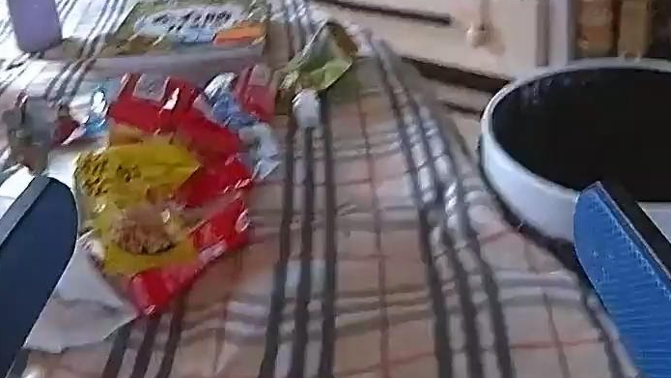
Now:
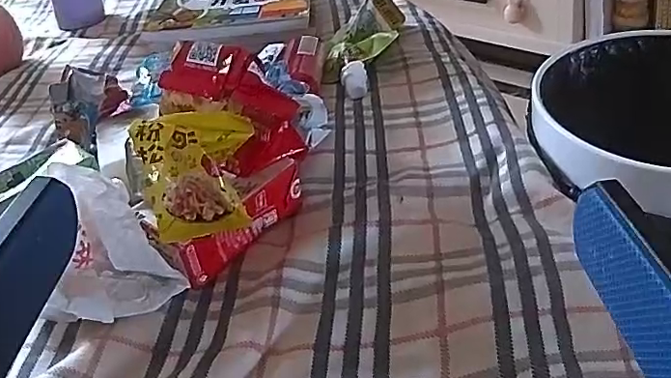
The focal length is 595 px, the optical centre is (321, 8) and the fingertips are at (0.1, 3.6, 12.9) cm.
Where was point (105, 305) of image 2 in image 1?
[53, 334]
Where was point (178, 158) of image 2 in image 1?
[123, 191]
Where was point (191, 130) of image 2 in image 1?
[136, 164]
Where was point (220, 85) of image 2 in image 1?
[166, 119]
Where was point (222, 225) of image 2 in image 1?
[168, 258]
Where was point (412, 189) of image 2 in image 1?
[359, 222]
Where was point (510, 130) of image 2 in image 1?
[459, 164]
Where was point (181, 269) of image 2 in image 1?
[129, 299]
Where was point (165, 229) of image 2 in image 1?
[112, 260]
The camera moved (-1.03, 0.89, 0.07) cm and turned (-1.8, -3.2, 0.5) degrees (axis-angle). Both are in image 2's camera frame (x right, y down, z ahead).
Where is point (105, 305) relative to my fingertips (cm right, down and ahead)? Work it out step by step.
Match in image 1: (53, 334)
Lens distortion: too large to triangulate
Depth by eye ~ 24.3 cm
Right of the camera ~ -10.2 cm
Down from the camera ~ 14.0 cm
Offset = (right, down, depth) - fingertips = (-10.2, 14.0, 24.3) - (0.1, 3.6, 12.9) = (-10.3, 10.4, 11.4) cm
Between the fingers? no
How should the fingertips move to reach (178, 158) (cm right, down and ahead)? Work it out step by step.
Match in image 1: (123, 191)
Lens distortion: too large to triangulate
Depth by eye ~ 26.9 cm
Right of the camera ~ -6.8 cm
Down from the camera ~ 7.0 cm
Offset = (right, down, depth) - fingertips = (-6.8, 7.0, 26.9) - (0.1, 3.6, 12.9) = (-6.9, 3.4, 14.0) cm
Between the fingers? no
